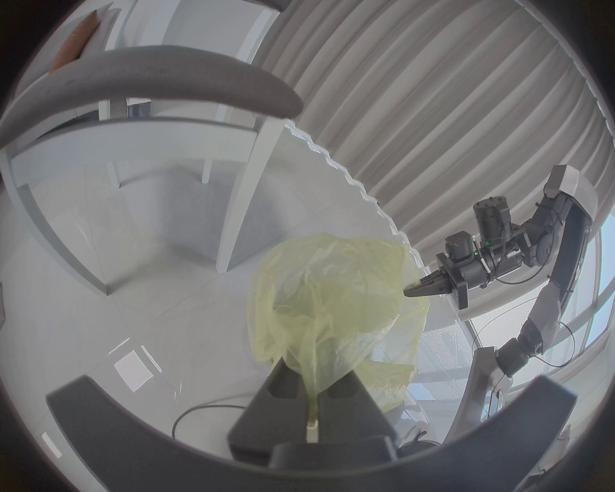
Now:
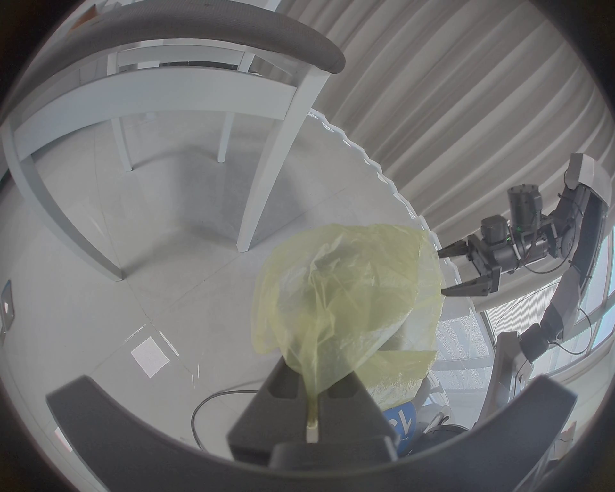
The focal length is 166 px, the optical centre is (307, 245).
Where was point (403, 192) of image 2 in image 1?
[386, 209]
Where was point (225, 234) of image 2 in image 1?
[205, 255]
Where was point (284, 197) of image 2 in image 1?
[265, 218]
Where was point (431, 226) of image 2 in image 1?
[413, 242]
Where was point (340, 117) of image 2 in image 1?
[324, 138]
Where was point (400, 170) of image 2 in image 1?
[383, 188]
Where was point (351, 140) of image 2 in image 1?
[335, 160]
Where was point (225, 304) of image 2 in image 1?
[204, 322]
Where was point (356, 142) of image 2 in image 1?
[339, 162]
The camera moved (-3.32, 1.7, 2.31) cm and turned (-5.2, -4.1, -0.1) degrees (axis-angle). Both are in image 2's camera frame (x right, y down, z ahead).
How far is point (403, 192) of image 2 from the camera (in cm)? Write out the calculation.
Same point in image 1: (386, 209)
Lens distortion: too large to triangulate
Depth ≈ 114.0 cm
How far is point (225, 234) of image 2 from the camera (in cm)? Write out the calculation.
Same point in image 1: (205, 255)
Lens distortion: too large to triangulate
Depth ≈ 42.9 cm
